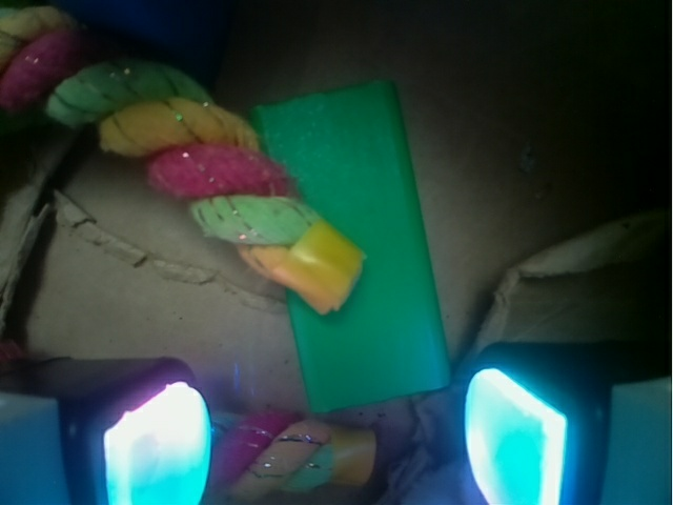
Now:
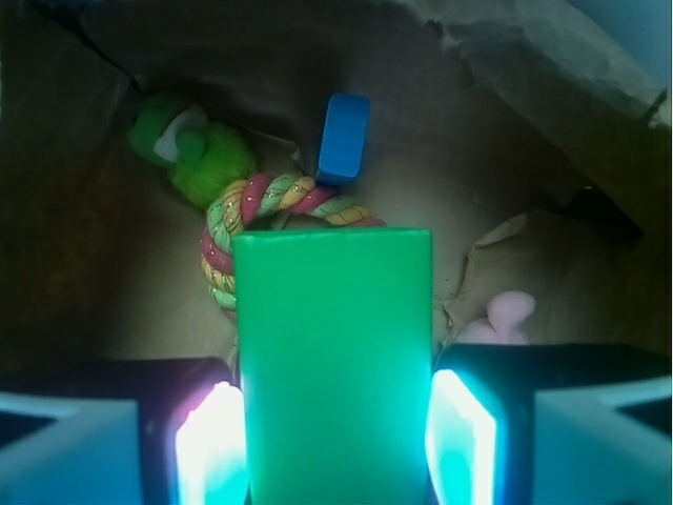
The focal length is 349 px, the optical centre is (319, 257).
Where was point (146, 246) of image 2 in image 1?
out of view
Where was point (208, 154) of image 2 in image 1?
out of view
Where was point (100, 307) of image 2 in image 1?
out of view
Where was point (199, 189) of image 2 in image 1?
out of view
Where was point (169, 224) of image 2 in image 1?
out of view
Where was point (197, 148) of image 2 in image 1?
out of view
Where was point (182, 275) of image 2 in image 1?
out of view
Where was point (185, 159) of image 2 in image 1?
out of view
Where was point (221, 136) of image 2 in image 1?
out of view
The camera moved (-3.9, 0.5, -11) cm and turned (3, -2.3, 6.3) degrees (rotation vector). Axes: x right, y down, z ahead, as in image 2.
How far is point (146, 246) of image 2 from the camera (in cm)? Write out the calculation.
Match in image 1: out of view, so can't triangulate
Depth: about 18.4 cm
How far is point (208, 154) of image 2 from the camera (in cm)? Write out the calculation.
Match in image 1: out of view, so can't triangulate
Depth: about 15.3 cm
